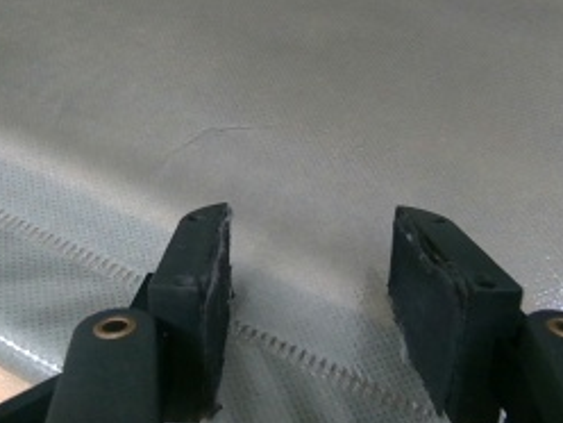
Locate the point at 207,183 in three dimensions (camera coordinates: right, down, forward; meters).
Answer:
(-0.019, -0.007, 0.123)

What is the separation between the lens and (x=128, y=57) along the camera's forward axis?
0.16m

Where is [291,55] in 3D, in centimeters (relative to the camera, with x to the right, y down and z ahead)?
(0.3, -5.2, 16.6)

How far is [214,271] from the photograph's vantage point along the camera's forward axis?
76 millimetres

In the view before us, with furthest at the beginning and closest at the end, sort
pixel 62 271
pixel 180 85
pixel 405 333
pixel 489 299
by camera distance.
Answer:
pixel 180 85 → pixel 62 271 → pixel 405 333 → pixel 489 299

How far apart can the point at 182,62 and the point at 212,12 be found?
0.03m

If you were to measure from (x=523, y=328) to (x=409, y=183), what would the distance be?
6.0 centimetres

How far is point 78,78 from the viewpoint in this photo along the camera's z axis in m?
0.16

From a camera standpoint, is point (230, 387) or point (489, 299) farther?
point (230, 387)

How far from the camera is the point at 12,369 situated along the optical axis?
10.4cm

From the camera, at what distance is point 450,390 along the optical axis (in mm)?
72

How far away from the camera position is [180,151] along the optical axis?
0.449 feet

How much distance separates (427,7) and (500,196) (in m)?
0.09

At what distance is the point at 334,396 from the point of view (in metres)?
0.09

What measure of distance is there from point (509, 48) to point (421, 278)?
122 mm

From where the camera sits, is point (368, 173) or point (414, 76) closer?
point (368, 173)

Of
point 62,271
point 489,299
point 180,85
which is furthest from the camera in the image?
point 180,85

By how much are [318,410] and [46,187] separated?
0.10 m

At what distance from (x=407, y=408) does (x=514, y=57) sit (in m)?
0.13

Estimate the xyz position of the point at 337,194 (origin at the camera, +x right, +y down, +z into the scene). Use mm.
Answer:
(13, -4, 119)

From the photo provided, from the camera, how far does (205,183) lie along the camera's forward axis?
0.12m

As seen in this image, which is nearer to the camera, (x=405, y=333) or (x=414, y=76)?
(x=405, y=333)

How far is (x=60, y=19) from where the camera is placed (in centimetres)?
17.5
